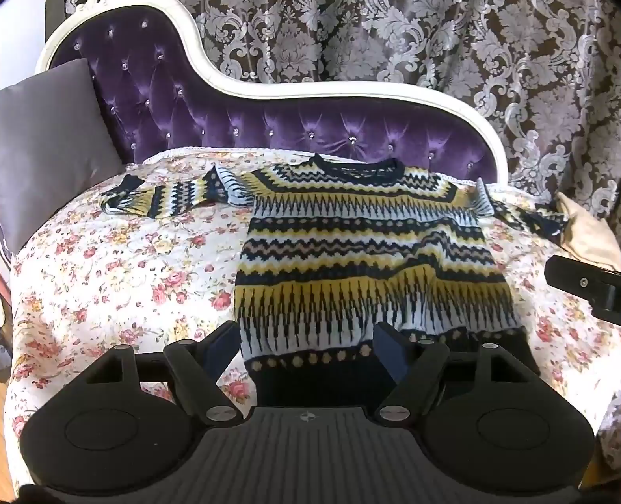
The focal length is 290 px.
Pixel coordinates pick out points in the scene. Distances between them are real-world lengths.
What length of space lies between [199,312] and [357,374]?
0.186 metres

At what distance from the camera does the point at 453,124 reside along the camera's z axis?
55.8 centimetres

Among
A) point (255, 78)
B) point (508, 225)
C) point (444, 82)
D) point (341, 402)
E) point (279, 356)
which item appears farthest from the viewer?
point (255, 78)

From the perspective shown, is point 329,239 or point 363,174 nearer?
point 329,239

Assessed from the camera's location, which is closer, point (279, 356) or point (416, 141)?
point (279, 356)

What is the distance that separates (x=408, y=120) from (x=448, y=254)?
13.67 inches

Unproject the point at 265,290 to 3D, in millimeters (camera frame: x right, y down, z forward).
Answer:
(-51, 44, 328)

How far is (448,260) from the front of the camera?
37.5cm

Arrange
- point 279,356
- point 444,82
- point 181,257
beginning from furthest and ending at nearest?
1. point 444,82
2. point 181,257
3. point 279,356

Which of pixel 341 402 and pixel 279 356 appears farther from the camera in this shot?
pixel 279 356

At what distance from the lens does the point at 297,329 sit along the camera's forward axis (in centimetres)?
29.5

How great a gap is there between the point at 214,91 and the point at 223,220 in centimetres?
42.5

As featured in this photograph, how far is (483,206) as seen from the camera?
476 millimetres

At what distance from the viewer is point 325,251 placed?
1.229 feet

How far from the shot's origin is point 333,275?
0.342 meters

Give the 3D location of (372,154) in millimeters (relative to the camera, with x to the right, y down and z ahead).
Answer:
(140, -219, 625)

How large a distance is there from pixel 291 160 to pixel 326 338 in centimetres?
44.1

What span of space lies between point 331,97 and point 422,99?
0.207m

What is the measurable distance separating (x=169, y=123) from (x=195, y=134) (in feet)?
0.266

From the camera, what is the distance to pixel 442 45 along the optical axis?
1.665 ft

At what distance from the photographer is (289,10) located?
490 mm

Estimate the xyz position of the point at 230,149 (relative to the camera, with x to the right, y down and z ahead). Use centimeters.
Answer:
(-19.4, -25.2, 66.6)

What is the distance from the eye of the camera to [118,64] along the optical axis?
51.6 centimetres
